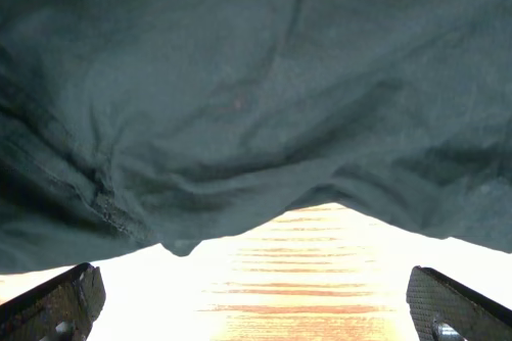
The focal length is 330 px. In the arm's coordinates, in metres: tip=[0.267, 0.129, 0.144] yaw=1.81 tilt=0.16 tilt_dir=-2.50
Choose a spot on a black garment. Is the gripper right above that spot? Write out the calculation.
Black garment: pixel (164, 108)
Spot straight below the gripper: (269, 147)
Offset right in the image ~ -0.078 m
Offset up in the image ~ 0.027 m
Image right, in the arm's axes = (cos(yaw), sin(yaw)) = (cos(1.81), sin(1.81)) = (-0.237, 0.972)
Image up, in the arm's axes = (-sin(yaw), cos(yaw)) = (-0.972, -0.237)
Move = offset right * image right + offset up * image up = -0.078 * (-0.237, 0.972) + 0.027 * (-0.972, -0.237) = (-0.008, -0.082) m
New position = tip + move = (0.267, 0.129) + (-0.008, -0.082) = (0.259, 0.047) m
Distance to move = sqrt((-0.008)**2 + (-0.082)**2) = 0.082 m
Lined up (within 0.02 m)? 0.082 >= 0.02, so no
